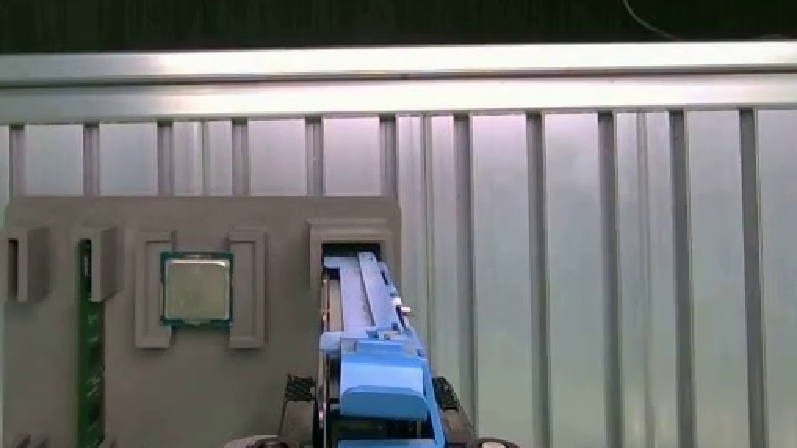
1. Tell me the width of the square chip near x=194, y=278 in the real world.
3.4 centimeters
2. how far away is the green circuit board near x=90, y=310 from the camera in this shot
30.3 centimeters
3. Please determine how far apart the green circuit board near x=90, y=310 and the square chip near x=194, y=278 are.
5.3 centimeters
